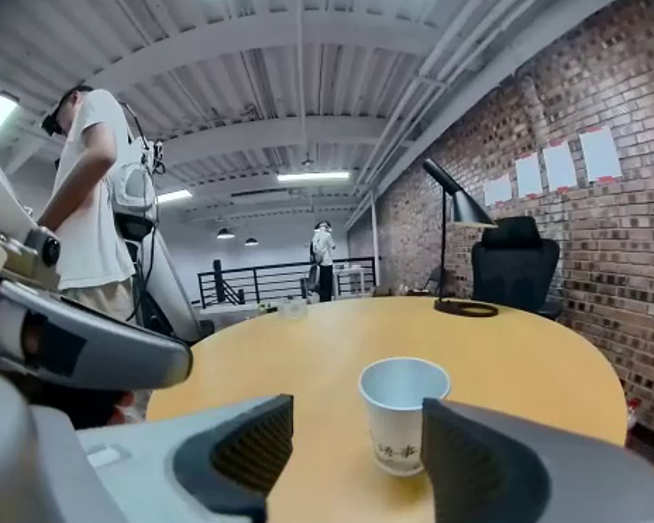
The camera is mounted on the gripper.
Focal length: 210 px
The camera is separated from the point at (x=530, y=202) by 45 in.
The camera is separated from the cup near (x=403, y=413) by 4 in.
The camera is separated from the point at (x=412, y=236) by 129 in.
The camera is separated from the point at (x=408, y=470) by 5 in.
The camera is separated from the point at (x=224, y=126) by 111 in.
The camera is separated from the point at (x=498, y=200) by 58 in.
